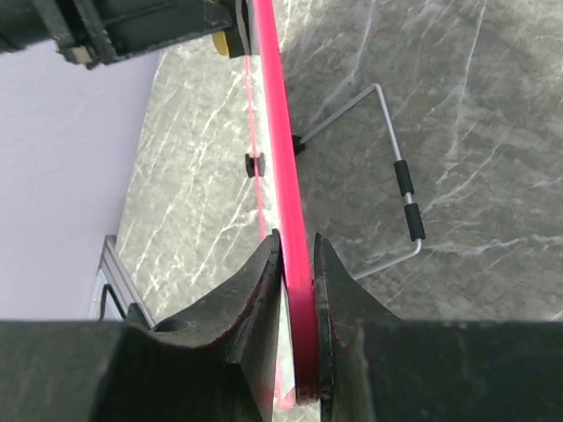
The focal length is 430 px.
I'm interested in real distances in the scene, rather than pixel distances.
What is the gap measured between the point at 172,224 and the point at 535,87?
52.0 centimetres

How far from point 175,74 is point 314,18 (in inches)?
12.63

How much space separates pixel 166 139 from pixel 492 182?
534 mm

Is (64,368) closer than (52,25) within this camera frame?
Yes

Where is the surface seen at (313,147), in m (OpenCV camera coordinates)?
(0.031, -0.062, 0.411)

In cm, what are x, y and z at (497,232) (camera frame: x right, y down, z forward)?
(14.0, 1.4, 26.6)

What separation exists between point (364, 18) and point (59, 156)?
1.985ft

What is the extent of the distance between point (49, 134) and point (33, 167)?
63 millimetres

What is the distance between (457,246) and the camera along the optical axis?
0.288 meters

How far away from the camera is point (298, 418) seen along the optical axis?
409mm

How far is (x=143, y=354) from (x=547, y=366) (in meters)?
0.034

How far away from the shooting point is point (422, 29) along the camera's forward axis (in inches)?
12.48

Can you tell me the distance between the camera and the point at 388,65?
1.122 ft

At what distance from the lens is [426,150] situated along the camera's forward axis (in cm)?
31.1

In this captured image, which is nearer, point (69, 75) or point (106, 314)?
point (69, 75)

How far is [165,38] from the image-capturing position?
10.87 inches

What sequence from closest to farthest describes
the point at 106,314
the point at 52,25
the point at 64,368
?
1. the point at 64,368
2. the point at 52,25
3. the point at 106,314

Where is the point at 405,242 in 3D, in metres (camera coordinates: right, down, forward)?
(0.096, 0.024, 0.322)

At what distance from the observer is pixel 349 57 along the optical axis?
0.378 m

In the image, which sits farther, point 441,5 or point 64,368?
point 441,5

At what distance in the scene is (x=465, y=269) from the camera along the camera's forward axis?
0.283 meters

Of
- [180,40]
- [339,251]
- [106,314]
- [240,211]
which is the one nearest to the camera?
[180,40]

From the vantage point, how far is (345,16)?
0.383 metres
